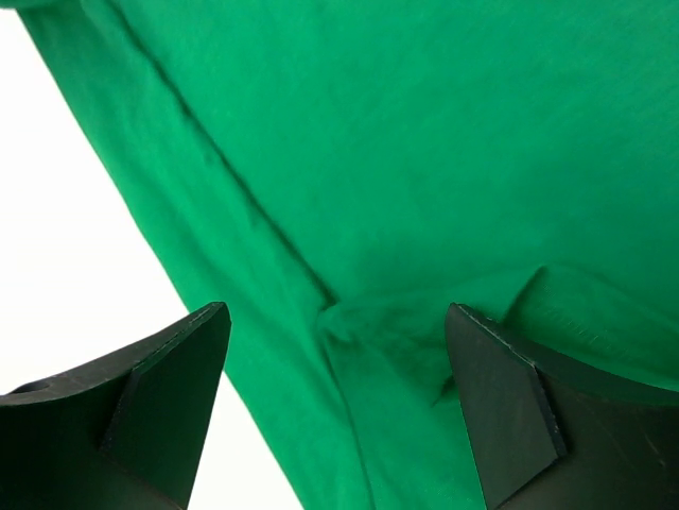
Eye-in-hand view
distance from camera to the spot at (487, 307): 161 mm.
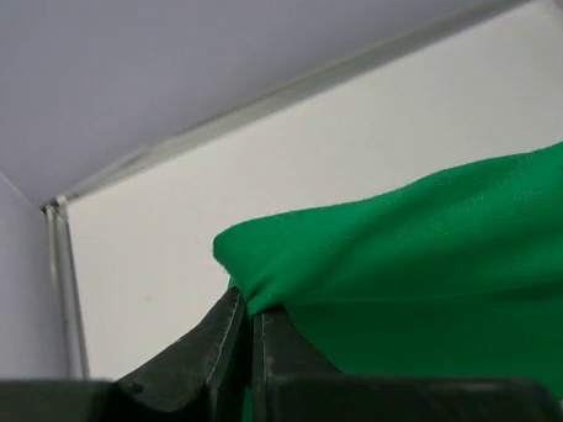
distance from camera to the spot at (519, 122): 705 mm.
